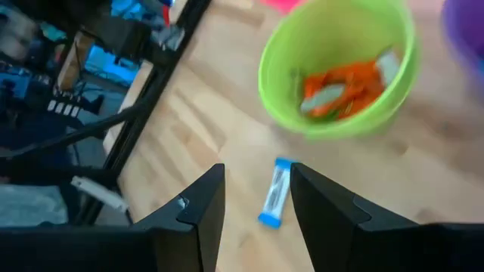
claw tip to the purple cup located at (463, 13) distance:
0.216 m
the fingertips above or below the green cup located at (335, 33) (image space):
below
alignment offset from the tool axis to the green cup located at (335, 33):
right: 0.101 m, up: 0.066 m
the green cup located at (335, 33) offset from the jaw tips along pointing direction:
0.216 m
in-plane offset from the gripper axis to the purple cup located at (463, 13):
right: 0.164 m, up: 0.077 m
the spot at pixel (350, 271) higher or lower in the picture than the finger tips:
lower
